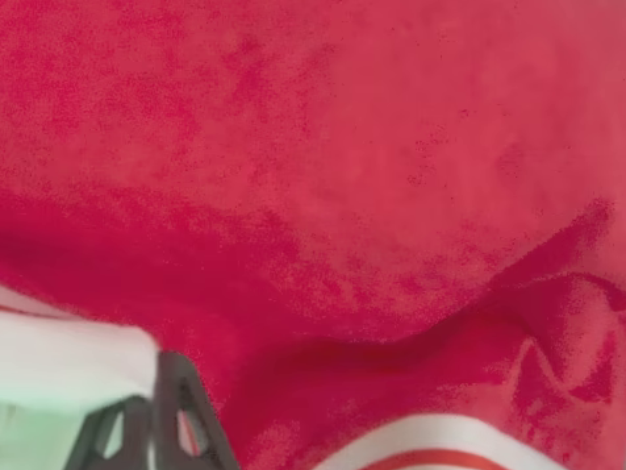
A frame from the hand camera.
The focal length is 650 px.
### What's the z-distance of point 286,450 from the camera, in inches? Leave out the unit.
6.2

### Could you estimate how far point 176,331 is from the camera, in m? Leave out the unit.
0.146

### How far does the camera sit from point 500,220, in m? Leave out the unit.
0.136

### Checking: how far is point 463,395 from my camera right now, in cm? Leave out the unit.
15.0

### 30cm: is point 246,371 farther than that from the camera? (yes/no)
no

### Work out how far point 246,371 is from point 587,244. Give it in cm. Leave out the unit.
8.0

